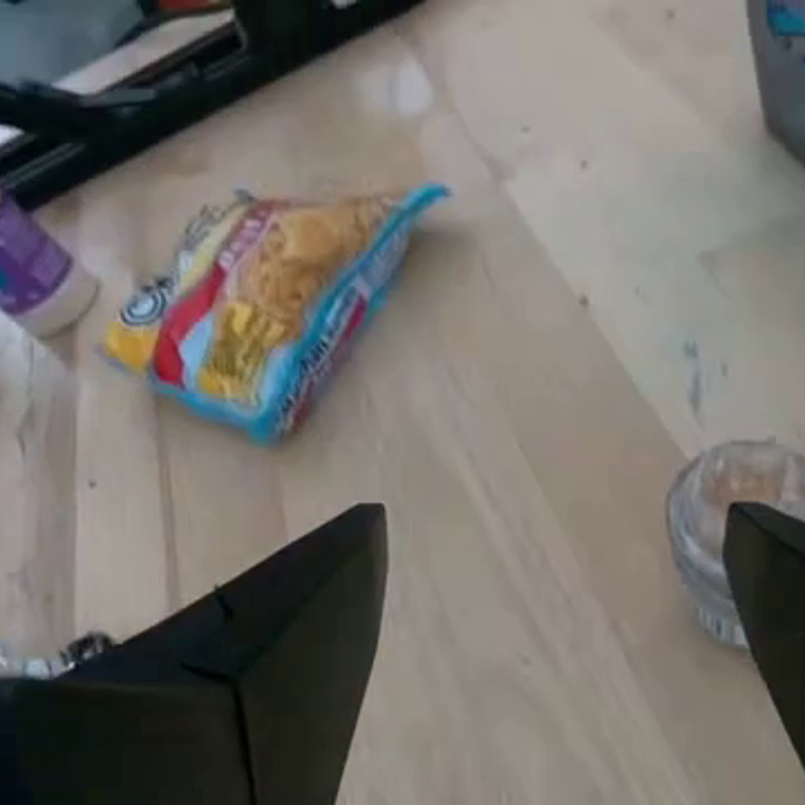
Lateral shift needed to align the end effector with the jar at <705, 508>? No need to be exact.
right 0.04 meters
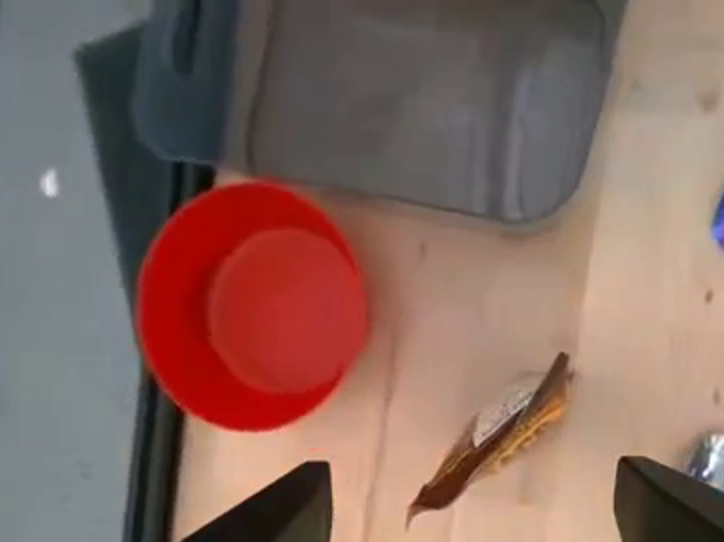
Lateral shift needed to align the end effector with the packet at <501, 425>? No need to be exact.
right 0.03 meters
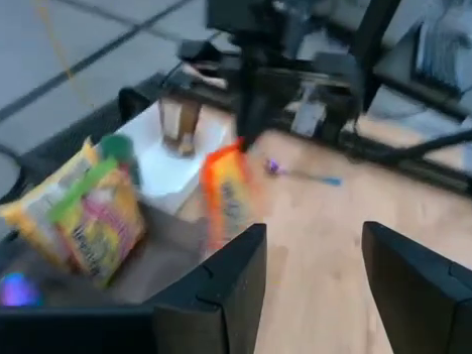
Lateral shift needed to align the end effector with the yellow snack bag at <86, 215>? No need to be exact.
left 0.23 meters
